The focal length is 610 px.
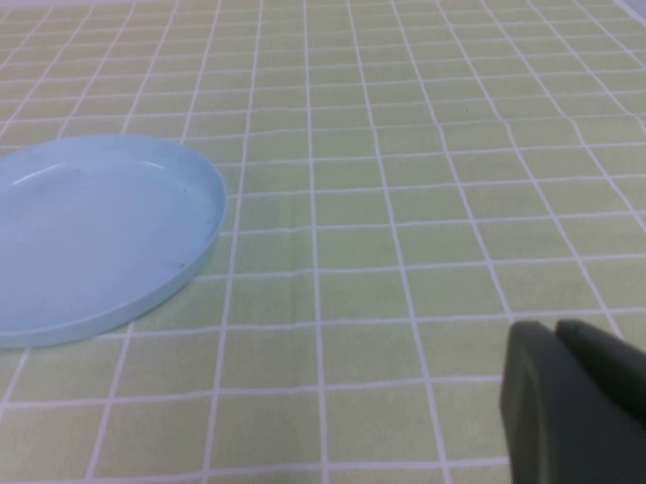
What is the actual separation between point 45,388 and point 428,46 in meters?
0.490

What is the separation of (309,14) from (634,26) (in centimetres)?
35.0

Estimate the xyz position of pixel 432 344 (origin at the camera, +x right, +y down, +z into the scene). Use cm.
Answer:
(5.9, 4.7, 32.4)

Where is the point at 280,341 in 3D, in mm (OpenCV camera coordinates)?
(-22, 46, 329)

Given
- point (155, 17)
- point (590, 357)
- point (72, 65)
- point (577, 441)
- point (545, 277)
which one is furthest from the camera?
point (155, 17)

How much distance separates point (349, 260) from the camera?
37.7 centimetres

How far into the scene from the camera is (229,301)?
353mm

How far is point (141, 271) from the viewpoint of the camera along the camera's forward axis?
0.368 m

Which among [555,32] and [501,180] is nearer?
[501,180]

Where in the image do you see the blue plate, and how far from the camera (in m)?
[91,232], 0.399 m

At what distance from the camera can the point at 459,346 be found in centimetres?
32.3

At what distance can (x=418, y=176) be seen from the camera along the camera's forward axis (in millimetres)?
446

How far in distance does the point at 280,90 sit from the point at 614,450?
524 mm

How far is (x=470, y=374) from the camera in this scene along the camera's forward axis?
309mm

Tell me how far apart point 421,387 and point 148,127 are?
0.334m

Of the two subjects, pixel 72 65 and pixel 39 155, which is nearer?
pixel 39 155

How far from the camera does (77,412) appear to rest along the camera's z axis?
299mm

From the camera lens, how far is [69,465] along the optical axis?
0.912 feet
